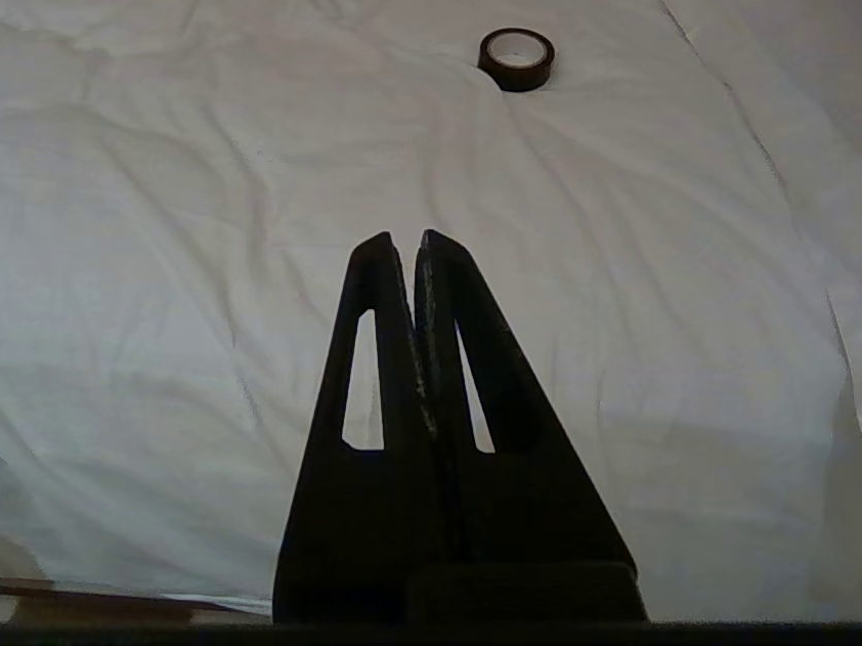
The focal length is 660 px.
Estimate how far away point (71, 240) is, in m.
0.351
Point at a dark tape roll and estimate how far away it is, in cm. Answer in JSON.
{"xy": [514, 60], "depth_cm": 47.3}
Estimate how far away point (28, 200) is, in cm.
36.6
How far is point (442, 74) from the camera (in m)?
0.469
